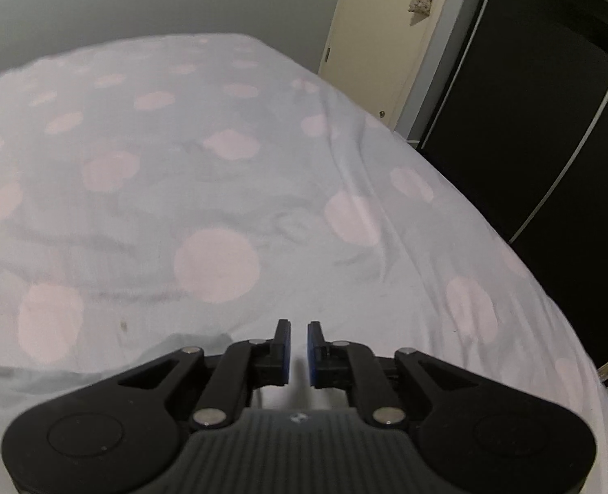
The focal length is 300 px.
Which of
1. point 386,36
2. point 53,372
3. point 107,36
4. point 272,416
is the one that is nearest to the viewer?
point 272,416

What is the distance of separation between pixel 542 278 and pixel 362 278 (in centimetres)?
120.8

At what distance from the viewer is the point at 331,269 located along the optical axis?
0.253 meters

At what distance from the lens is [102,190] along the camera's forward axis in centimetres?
25.3

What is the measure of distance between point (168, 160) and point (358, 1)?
1.887m

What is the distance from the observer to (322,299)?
23.0cm

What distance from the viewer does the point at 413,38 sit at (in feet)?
4.020

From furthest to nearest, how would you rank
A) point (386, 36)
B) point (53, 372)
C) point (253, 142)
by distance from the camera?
point (386, 36) → point (253, 142) → point (53, 372)

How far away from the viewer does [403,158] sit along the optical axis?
0.426 metres

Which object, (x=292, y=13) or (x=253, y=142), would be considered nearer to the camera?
(x=253, y=142)

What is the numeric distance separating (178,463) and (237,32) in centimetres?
197.5

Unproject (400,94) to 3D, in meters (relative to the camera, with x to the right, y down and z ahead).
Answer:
(0.522, -0.830, 1.445)

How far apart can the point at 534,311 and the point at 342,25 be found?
6.754ft

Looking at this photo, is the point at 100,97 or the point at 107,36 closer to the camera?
the point at 100,97

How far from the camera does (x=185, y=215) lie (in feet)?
0.841

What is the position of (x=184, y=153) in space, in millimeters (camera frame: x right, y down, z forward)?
(-135, -106, 315)

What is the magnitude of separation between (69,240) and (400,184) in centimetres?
37.3

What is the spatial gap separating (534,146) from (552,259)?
0.462 m

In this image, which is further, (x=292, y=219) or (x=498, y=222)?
(x=498, y=222)

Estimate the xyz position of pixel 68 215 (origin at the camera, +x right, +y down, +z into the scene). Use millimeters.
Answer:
(-223, -31, 223)

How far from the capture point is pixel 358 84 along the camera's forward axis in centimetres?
170.3

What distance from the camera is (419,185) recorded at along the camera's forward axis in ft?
1.254

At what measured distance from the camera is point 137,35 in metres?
1.150
